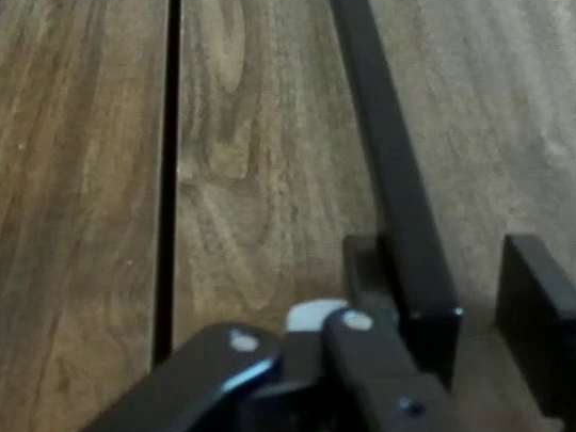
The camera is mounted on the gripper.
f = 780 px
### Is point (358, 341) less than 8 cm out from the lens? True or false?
false

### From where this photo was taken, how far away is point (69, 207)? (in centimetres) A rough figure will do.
Roughly 21 cm from the viewpoint.

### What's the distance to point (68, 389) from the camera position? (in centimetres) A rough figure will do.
Looks like 17 cm.

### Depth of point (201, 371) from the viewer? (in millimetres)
It's 112 mm away.

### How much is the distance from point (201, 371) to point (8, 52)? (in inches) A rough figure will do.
They're about 7 in apart.

